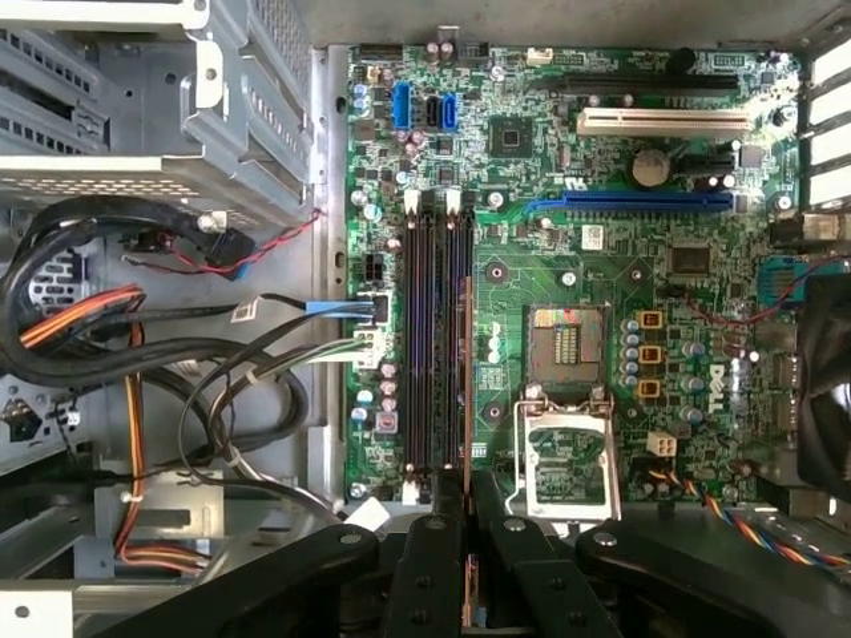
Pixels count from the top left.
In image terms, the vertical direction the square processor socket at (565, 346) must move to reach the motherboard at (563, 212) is up.
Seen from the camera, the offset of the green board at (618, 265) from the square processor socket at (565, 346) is 0.03 m right, 0.04 m up and 0.00 m back.
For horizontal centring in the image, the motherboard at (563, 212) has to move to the left.
